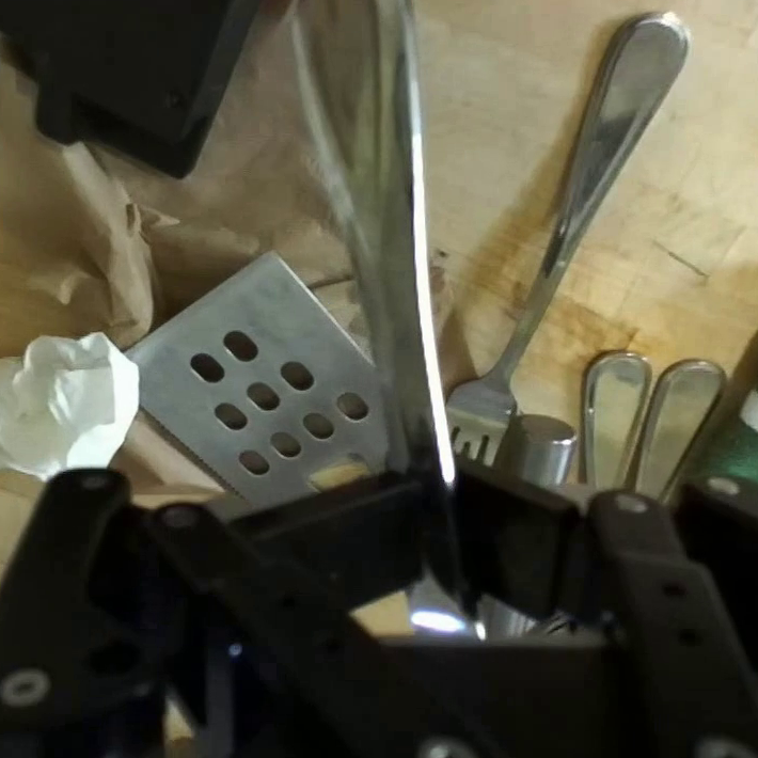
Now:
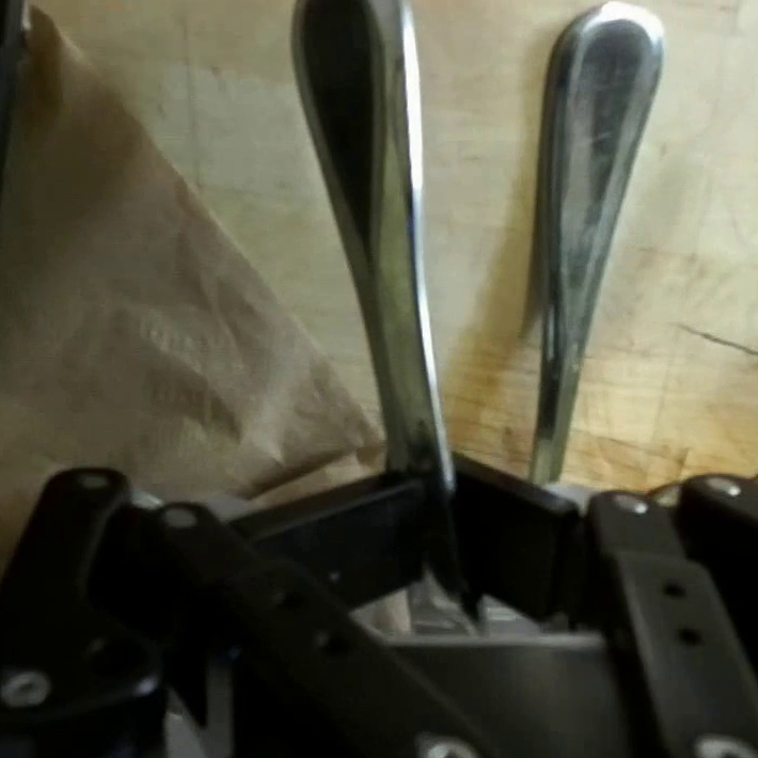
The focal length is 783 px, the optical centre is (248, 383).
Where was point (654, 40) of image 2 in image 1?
[683, 42]
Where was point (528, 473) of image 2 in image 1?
[524, 316]
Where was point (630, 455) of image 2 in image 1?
[597, 323]
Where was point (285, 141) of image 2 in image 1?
[422, 55]
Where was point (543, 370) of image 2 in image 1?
[548, 252]
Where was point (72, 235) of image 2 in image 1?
[275, 85]
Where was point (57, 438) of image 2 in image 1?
[232, 212]
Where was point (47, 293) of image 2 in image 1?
[250, 119]
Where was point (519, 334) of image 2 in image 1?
[542, 221]
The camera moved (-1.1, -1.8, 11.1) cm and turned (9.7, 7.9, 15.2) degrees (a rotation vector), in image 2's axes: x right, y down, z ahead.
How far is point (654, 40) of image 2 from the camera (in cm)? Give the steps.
In image 1: (683, 42)
Lens distortion: small
With the camera's turn undone = (683, 42) rotated by (-9.7, -7.9, -15.2) degrees = (456, 128)
Disparity in x = 456 - 654 = -198 px
Pixels from centre = 456 - 248 = 208 px
Depth = (focal length * move right - pixels from centre * move ahead) / disparity = (783 * (-1.1) - 208 * 11.1) / (-198) = (-861.3 - 2308.8) / (-198) = -3170.1 / (-198) = 16.0 cm
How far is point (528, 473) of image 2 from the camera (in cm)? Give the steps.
In image 1: (524, 316)
Lens distortion: small
With the camera's turn undone = (524, 316) rotated by (-9.7, -7.9, -15.2) degrees = (398, 394)
Disparity in x = 398 - 528 = -130 px
Pixels from centre = 398 - 248 = 150 px
Depth = (focal length * move right - pixels from centre * move ahead) / disparity = (783 * (-1.1) - 150 * 11.1) / (-130) = (-861.3 - 1665) / (-130) = -2526.3 / (-130) = 19.4 cm
